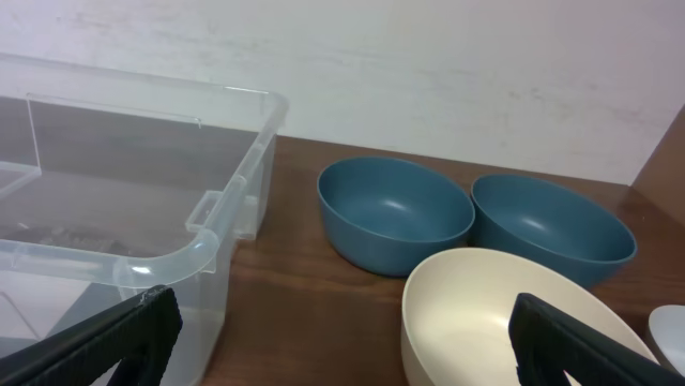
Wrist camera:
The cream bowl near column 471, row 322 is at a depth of 30.5 cm.
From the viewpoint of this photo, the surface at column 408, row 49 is 54.0 cm away.
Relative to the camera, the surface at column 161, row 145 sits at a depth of 37.1 cm.
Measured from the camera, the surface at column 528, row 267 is 29.3 cm away.
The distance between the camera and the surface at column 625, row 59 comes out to 54.6 cm.
